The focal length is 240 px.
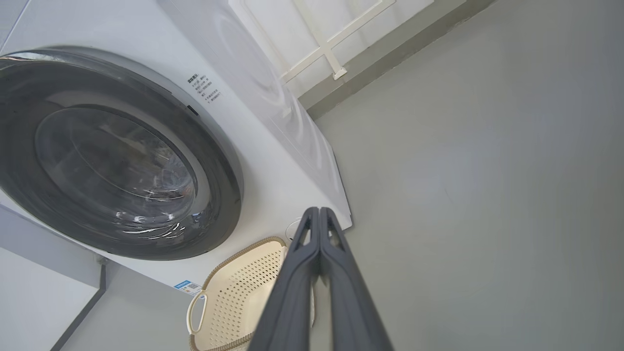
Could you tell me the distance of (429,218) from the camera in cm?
50.5

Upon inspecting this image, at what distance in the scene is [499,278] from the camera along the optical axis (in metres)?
0.364

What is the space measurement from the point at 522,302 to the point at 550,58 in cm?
63.3

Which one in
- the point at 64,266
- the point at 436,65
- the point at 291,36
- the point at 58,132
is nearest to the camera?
the point at 58,132

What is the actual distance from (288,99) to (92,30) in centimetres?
41.3

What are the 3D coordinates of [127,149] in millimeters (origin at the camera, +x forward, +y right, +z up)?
(448, -353, 50)

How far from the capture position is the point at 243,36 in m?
0.581

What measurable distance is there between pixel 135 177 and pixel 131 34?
0.303m

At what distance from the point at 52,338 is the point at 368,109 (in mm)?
2060

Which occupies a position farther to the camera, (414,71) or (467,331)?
(414,71)

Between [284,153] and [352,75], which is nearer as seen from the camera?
[284,153]

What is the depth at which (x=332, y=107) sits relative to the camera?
1171 millimetres

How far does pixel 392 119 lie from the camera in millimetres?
826

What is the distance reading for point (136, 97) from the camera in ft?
1.113

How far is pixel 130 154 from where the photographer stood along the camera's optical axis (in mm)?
459

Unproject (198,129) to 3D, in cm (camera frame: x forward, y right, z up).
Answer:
(37.1, -17.8, 7.2)

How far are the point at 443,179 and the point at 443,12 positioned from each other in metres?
0.885

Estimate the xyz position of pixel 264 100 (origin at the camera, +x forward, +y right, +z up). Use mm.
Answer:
(485, -95, 152)

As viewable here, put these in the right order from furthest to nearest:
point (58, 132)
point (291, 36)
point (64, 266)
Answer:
point (64, 266) > point (291, 36) > point (58, 132)

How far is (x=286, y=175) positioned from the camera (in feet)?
1.604

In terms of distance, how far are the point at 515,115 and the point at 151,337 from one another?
127.6 centimetres

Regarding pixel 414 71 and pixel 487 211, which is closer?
pixel 487 211

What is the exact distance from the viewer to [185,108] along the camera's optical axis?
0.361 metres
